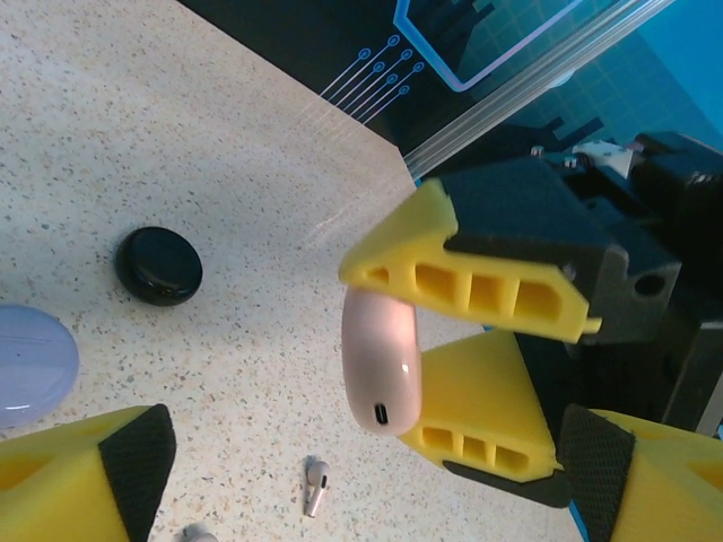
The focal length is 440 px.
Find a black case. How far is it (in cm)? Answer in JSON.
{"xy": [159, 265], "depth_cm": 24.4}
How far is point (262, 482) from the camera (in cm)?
24.9
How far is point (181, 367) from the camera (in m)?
0.246
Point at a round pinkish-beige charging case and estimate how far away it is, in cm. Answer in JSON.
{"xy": [381, 364], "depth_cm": 11.4}
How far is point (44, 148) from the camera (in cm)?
24.5
